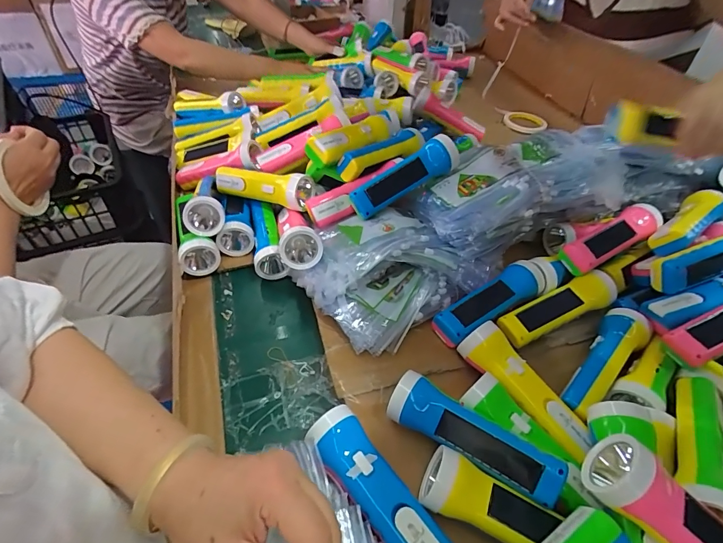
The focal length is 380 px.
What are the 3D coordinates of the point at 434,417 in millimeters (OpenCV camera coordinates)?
(72, 144, 372)

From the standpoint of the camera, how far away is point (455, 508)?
320 mm

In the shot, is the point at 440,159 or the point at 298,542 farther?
the point at 440,159

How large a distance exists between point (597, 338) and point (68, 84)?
1.97 m

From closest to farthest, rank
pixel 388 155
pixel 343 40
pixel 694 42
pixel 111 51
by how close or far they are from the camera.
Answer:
pixel 388 155, pixel 694 42, pixel 111 51, pixel 343 40

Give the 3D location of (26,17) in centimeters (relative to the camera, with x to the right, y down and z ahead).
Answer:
(-115.0, -87.1, 129.5)

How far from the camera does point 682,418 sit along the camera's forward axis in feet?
1.21

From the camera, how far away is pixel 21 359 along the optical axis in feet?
0.87

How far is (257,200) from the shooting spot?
0.59 metres

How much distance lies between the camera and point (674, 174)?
54.6 cm

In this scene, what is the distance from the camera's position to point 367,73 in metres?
0.89

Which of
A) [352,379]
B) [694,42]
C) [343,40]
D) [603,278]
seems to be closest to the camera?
[352,379]

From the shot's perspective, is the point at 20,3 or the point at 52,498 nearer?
the point at 52,498

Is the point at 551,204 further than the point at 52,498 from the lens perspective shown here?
Yes

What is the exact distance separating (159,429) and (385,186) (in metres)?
0.37

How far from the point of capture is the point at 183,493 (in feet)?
0.75

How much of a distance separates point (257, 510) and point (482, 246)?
1.310 ft

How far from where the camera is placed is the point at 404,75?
0.81 metres

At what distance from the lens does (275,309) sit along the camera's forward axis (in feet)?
1.73

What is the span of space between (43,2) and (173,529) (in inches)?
68.35

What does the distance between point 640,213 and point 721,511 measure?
0.38 meters

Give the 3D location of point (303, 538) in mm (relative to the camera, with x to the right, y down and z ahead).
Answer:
(-33, 151, 214)

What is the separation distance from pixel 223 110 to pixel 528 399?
72.7 cm
